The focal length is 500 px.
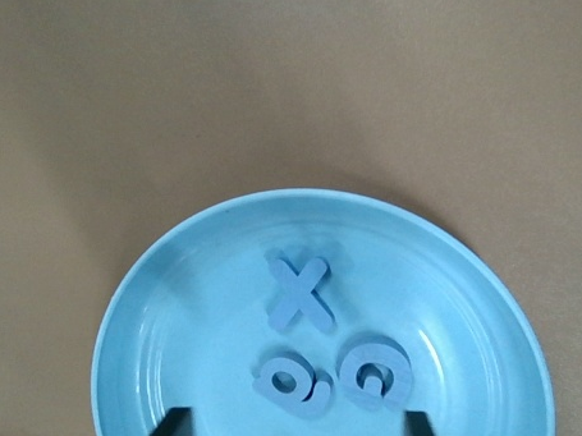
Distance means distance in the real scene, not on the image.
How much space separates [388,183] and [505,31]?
7.4 cm

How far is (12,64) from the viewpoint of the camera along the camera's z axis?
24.2 cm

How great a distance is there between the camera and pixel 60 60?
0.237 m

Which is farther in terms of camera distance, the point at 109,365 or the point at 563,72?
the point at 109,365

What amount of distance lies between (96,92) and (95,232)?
0.064m

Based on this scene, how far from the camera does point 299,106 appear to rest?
21.4 centimetres

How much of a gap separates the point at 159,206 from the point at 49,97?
71 mm

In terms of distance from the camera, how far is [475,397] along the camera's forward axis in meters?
0.204

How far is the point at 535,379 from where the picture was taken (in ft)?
0.590

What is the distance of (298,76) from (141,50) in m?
0.071

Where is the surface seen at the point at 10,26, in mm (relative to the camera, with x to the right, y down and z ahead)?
(-126, -86, 240)

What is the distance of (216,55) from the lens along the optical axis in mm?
220

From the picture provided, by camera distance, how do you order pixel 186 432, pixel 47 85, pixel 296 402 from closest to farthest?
pixel 186 432 < pixel 296 402 < pixel 47 85

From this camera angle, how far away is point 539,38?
0.191 metres

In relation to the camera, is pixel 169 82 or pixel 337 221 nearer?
pixel 337 221

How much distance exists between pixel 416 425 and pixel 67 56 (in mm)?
214

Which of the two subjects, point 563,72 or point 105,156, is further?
point 105,156

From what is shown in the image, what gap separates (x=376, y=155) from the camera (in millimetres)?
209

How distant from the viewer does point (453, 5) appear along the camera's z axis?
0.644 ft

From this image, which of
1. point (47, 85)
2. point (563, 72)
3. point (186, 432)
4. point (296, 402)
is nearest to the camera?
point (186, 432)

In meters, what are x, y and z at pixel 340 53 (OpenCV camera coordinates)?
(0.021, -0.067, 0.208)

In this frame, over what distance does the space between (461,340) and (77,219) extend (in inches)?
7.31

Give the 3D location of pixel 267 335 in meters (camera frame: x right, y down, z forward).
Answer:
(-0.010, 0.054, 0.224)
